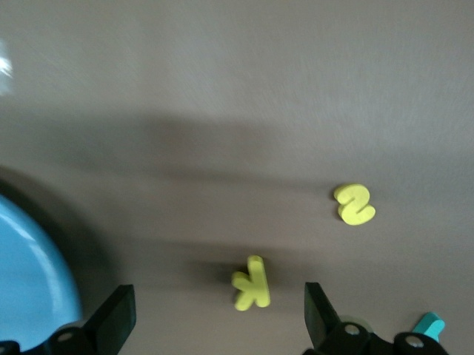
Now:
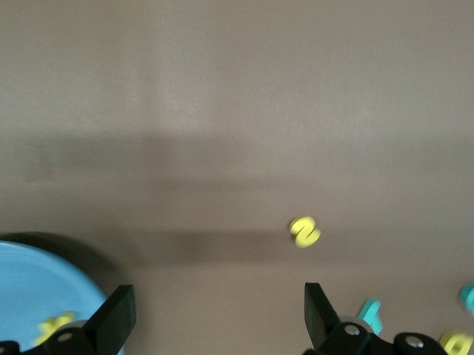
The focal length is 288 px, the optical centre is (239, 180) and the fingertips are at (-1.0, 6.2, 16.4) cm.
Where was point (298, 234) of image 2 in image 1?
[347, 205]
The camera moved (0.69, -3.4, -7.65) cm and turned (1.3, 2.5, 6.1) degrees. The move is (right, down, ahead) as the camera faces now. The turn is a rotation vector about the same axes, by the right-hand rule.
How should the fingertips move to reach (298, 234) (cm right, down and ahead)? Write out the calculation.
Same point in image 1: (347, 205)
Lens distortion: small
Corrected for the turn = (347, 205) rotated by (-1.3, -2.5, -6.1) degrees = (335, 200)
Parallax in x = 335 - 298 = 37 px
Pixels from centre = 335 - 239 = 96 px
Depth = (focal length * move right - pixels from centre * move ahead) / parallax = (288 * 0.69 - 96 * (-7.65)) / 37 = (198.72 - (-734.4)) / 37 = 933.12 / 37 = 25.2 cm
Right of the camera = (x - centre x) * depth / focal length = (298 - 239) * 25.2 / 288 = 5.2 cm
Down from the camera = (y - centre y) * depth / focal length = (234 - 180) * 25.2 / 288 = 4.7 cm
Offset = (right, down, depth) - fingertips = (5.2, 4.7, 25.2) - (-1.0, 6.2, 16.4) = (6.2, -1.5, 8.8) cm
Between the fingers? no
